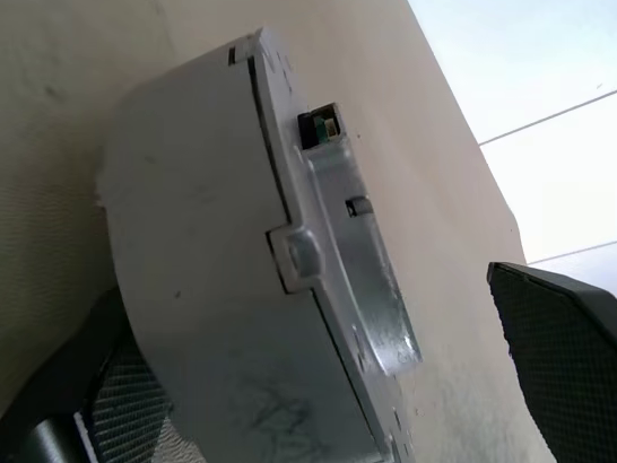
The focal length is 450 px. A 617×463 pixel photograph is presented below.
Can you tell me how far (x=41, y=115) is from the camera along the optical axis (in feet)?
0.30

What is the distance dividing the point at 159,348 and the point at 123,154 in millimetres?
33

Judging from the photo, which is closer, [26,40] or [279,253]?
[279,253]

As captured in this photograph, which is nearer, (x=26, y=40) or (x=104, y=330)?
(x=104, y=330)

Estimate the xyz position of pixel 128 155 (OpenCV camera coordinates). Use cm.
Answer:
(-3.0, -1.3, 7.3)

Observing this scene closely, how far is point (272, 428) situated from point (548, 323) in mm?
52

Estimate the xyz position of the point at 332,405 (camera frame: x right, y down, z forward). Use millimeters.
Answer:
(4, 27, 68)

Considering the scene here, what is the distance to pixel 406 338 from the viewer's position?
102mm

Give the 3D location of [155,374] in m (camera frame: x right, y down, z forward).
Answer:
(-0.023, 0.022, 0.066)

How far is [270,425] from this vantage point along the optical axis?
0.07m

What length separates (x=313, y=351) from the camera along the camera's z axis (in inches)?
2.60

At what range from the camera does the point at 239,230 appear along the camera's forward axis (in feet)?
0.22

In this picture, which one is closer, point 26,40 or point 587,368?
point 587,368

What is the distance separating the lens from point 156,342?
66mm

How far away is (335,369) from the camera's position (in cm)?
6.7

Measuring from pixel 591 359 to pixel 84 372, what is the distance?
0.08 meters

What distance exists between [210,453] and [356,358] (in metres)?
0.03

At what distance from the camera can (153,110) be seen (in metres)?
0.08

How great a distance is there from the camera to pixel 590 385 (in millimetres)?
69

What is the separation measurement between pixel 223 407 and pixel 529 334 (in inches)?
2.35

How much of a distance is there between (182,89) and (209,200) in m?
0.02
